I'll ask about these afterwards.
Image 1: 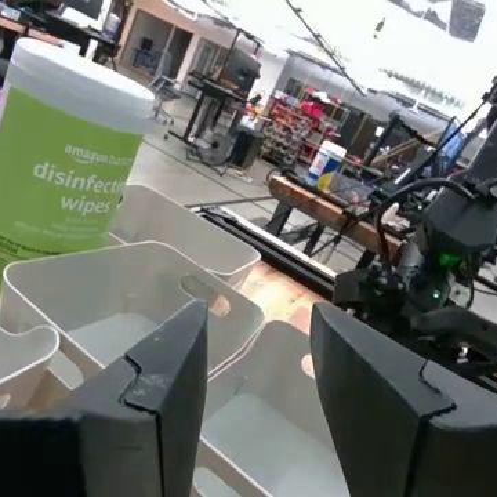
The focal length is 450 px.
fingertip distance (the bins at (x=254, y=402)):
32.1 centimeters
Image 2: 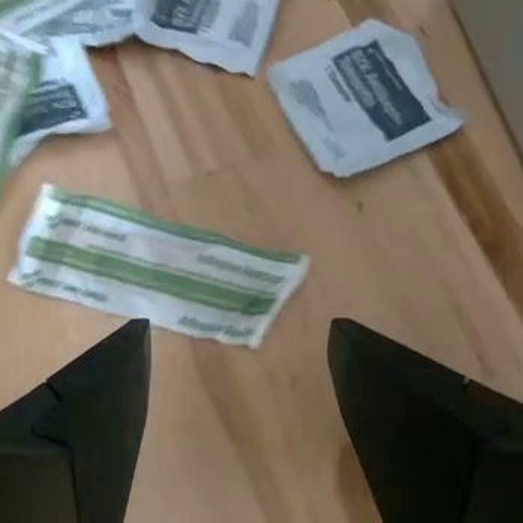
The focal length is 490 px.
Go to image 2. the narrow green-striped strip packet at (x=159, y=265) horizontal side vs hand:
left
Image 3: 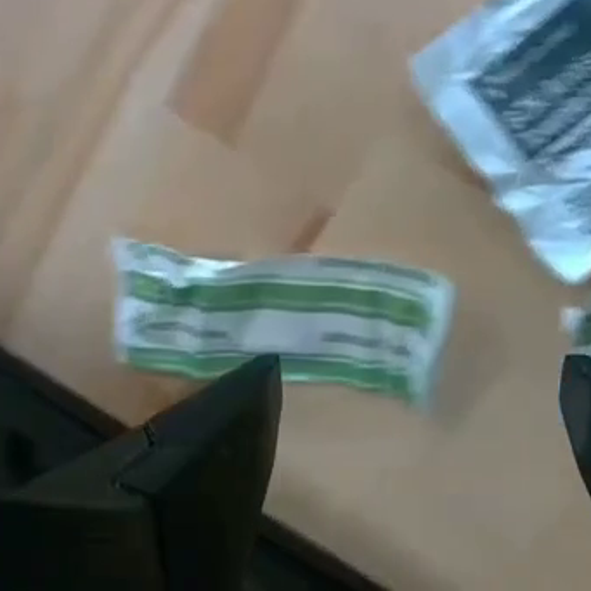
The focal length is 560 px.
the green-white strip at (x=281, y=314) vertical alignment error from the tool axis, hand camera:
0.3 centimeters up
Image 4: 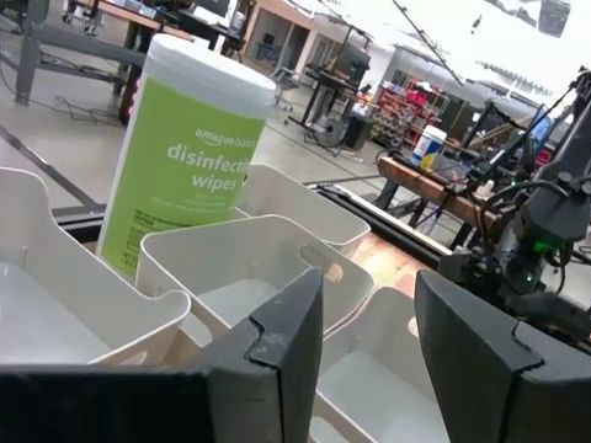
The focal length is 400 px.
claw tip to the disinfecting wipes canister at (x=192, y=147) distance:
24.7 centimeters
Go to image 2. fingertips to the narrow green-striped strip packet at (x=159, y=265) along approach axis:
4.4 centimeters
